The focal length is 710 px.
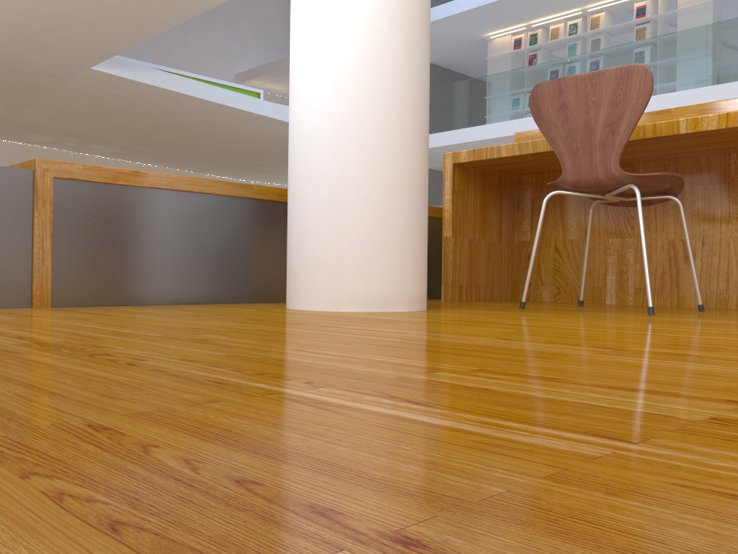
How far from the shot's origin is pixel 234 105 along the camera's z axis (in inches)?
382

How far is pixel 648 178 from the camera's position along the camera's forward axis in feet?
6.48

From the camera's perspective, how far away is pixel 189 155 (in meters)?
13.1

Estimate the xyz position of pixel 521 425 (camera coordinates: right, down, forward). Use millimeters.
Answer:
(103, 100, 478)

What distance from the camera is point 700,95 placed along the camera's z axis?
26.8 feet

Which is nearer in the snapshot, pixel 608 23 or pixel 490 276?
pixel 490 276

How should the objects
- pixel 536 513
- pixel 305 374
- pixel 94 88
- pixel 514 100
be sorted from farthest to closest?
pixel 514 100, pixel 94 88, pixel 305 374, pixel 536 513

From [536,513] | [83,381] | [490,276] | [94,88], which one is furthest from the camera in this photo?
[94,88]

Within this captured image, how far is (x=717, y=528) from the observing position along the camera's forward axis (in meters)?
0.28

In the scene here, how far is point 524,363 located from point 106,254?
5.23ft

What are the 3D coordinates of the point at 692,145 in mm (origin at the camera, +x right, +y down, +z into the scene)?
(1086, -441, 2345)

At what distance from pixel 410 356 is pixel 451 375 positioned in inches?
6.6

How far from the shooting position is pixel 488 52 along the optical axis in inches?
466

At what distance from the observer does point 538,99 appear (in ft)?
7.04

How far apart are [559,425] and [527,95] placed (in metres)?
10.1

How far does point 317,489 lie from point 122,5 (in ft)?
24.1

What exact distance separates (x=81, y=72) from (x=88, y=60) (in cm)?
45

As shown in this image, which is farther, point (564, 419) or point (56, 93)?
point (56, 93)

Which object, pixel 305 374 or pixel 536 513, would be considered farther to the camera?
pixel 305 374

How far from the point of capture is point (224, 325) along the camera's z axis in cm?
137

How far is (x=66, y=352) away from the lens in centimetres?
88

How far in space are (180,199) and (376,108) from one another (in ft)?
2.38

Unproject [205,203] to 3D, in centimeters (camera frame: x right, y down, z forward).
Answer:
(-54, -24, 232)
